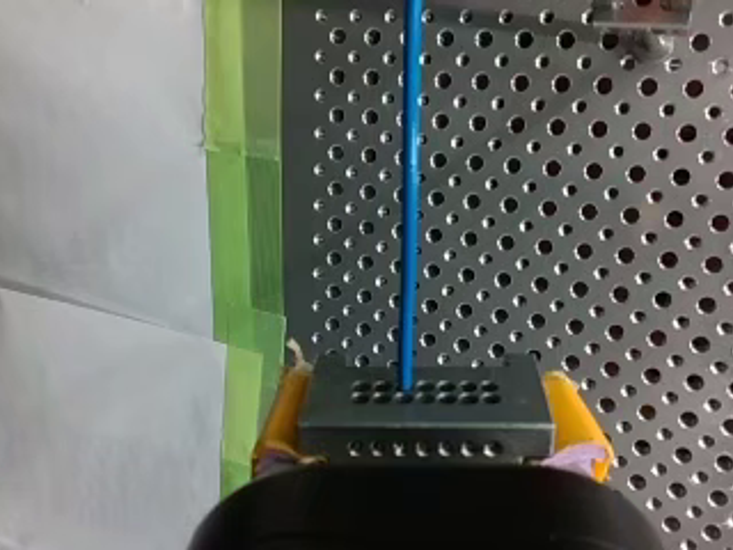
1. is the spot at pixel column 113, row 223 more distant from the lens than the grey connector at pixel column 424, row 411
Yep
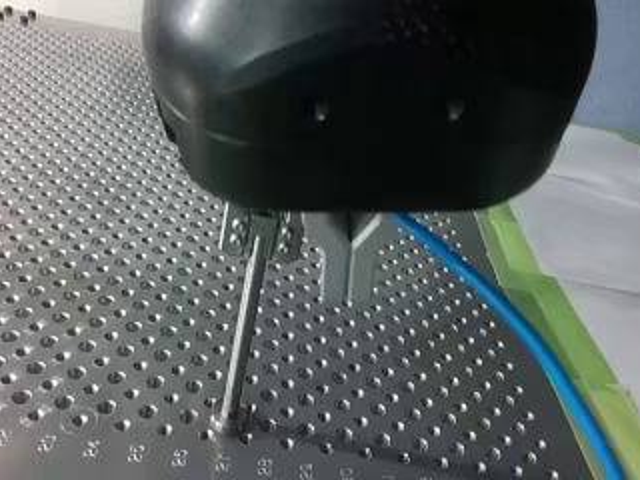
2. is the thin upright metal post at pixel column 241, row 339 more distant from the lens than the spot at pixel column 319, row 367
Nope
